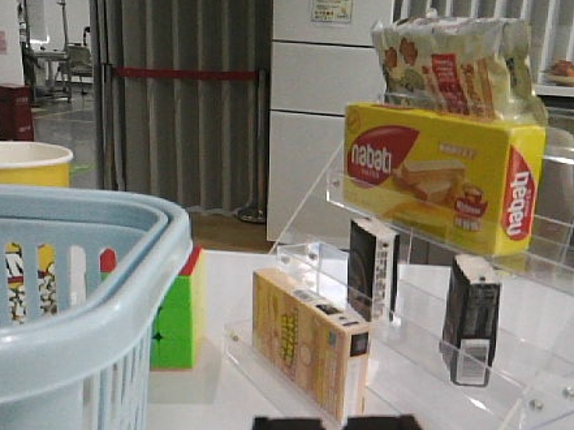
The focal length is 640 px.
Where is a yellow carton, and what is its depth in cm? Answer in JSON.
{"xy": [452, 176], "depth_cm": 48.6}
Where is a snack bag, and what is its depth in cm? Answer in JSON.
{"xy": [464, 65], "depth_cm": 50.2}
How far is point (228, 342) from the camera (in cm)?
63.8
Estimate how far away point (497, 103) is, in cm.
50.0
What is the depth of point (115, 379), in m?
0.311
